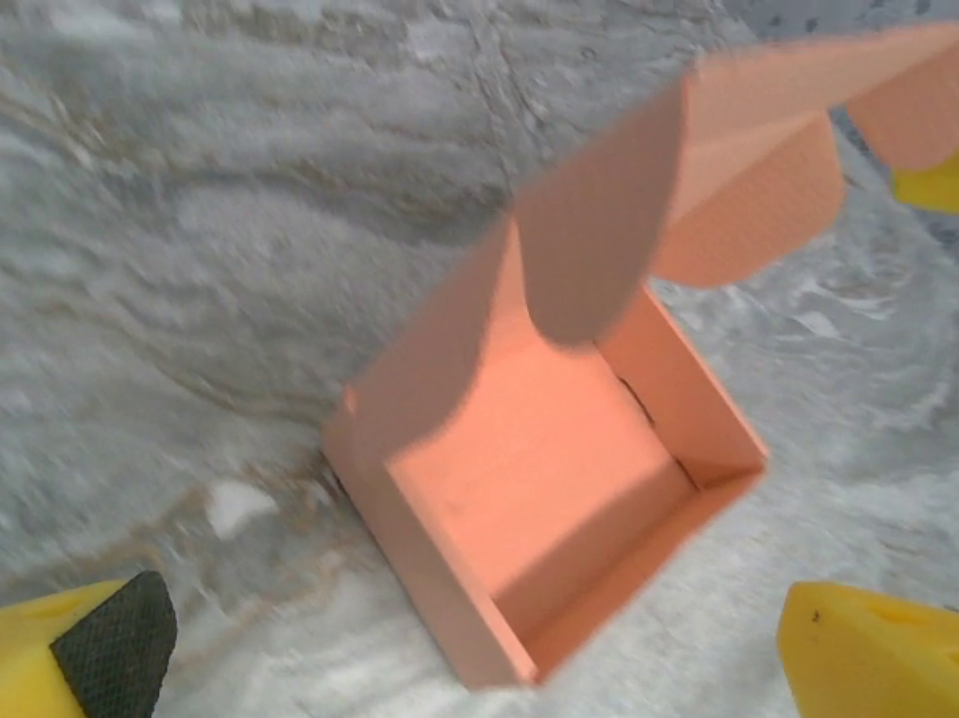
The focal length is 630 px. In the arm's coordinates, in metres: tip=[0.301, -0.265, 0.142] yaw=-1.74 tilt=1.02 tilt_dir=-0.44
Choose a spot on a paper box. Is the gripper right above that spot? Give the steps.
Paper box: pixel (539, 438)
Where the gripper would land: (309, 680)
Gap right in the picture ≈ 0.085 m
Gap up in the picture ≈ 0.096 m
Picture right, in the arm's axes = (cos(yaw), sin(yaw)) = (cos(-1.74), sin(-1.74)) = (-0.168, -0.986)
Picture up, in the arm's axes = (-sin(yaw), cos(yaw)) = (0.986, -0.168)
Move = gap right × picture right + gap up × picture up = 0.085 × (-0.168, -0.986) + 0.096 × (0.986, -0.168) = (0.080, -0.100) m
Goal = tip + move = (0.301, -0.265) + (0.080, -0.100) = (0.381, -0.365) m
Distance to move = √(0.080² + (-0.100)²) = 0.128 m
Lined up (within 0.02 m)? 0.128 ≥ 0.02, so no
